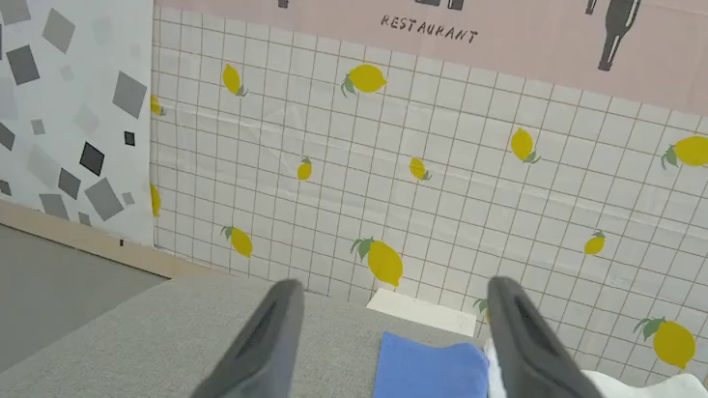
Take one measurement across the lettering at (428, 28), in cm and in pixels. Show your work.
Actual span: about 17.4 cm
Edges: (380, 19), (474, 37)
Span in the image = sqrt((474 - 380)^2 + (37 - 19)^2) = 96 px
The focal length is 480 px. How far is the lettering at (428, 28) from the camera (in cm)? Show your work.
Distance = focal length * actual span / span in the image = 480 * 17.4 / 96 = 87.0 cm
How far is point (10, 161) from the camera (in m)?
1.22
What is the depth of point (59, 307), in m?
1.04
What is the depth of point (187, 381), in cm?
34.5
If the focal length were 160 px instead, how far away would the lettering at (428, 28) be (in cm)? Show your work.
Distance = focal length * actual span / span in the image = 160 * 17.4 / 96 = 29.0 cm
